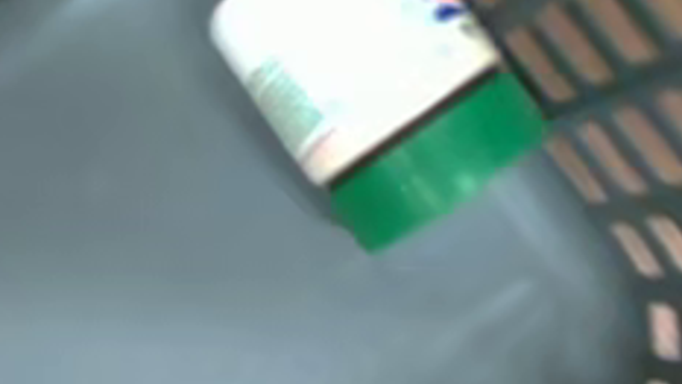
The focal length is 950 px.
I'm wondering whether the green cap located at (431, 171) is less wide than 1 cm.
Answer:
No
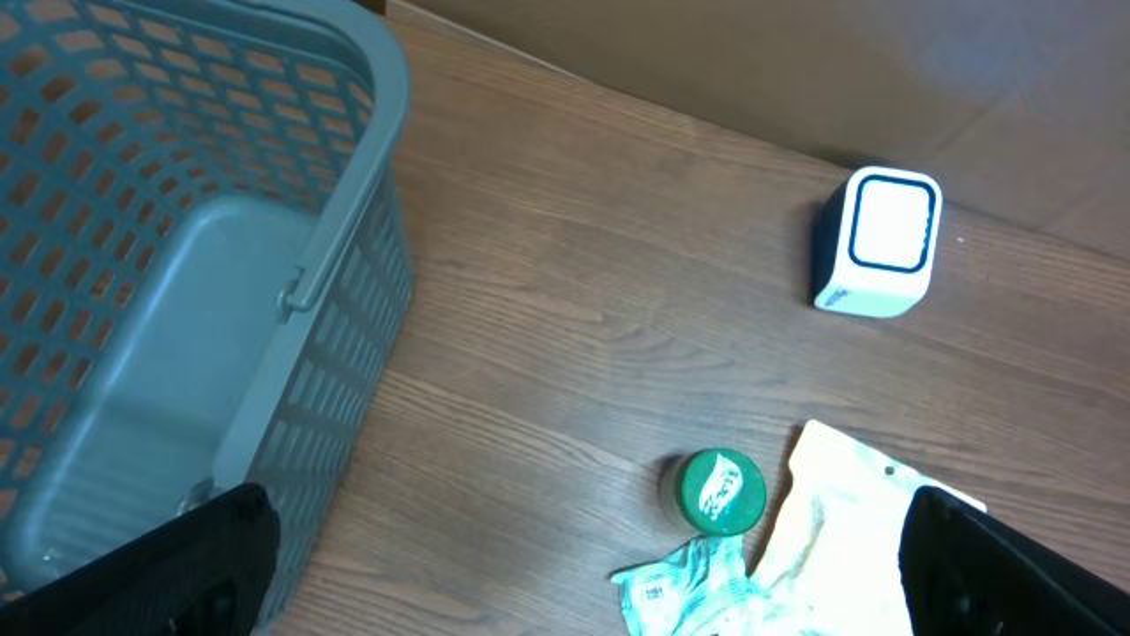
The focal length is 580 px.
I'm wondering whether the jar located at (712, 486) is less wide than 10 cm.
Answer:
Yes
